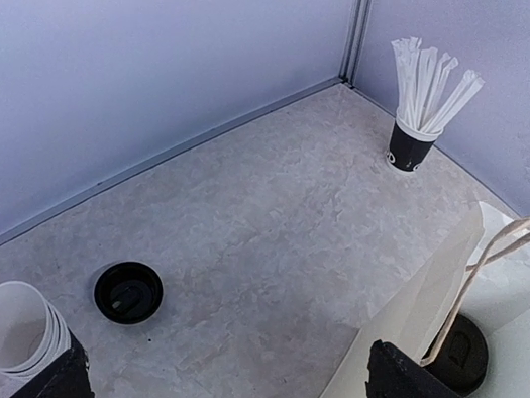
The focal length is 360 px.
Input: Report the horizontal and vertical correction that brings the gripper in line with the takeout coffee cup at (462, 353). Report lengths in cm. Number only. Use signs: + is right and down.
Output: [+21.1, +14.8]
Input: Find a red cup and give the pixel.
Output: No red cup visible.
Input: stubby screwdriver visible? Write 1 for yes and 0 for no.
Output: 0
